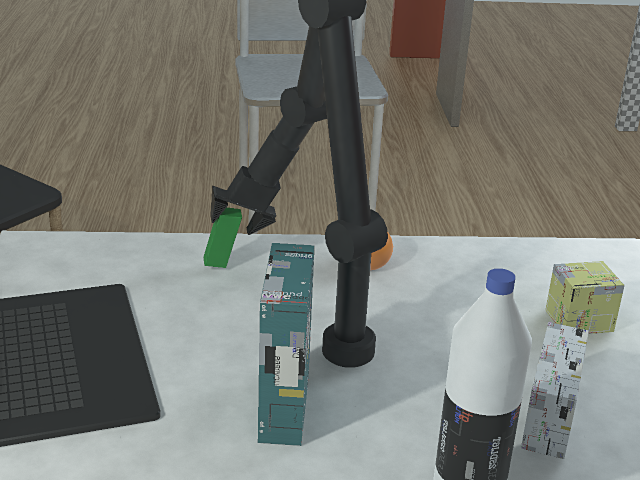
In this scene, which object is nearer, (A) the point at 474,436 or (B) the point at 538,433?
(A) the point at 474,436

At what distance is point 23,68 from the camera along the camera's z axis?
435.7 cm

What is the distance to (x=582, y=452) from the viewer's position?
1270 mm

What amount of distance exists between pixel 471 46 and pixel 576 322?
11.911 feet

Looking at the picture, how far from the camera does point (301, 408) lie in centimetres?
122.8

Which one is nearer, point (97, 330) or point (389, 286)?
point (97, 330)

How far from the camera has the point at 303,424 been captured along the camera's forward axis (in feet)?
4.226

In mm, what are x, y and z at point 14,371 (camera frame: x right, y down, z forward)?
(-425, 183, 1348)

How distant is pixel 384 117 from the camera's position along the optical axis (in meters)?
4.021

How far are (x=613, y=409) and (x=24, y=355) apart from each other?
834mm

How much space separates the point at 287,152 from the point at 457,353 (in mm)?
524

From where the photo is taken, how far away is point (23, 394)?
1.307 metres

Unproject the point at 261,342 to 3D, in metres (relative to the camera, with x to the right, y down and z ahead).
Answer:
(-0.071, 0.125, 1.182)

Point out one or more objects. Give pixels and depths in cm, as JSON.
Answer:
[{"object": "box", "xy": [285, 343], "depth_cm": 118.1}, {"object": "bottle", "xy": [484, 386], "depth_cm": 106.6}]

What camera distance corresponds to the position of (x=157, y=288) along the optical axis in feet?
5.181

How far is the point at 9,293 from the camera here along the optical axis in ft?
5.075

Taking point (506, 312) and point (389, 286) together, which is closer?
point (506, 312)

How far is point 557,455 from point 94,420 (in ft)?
1.980
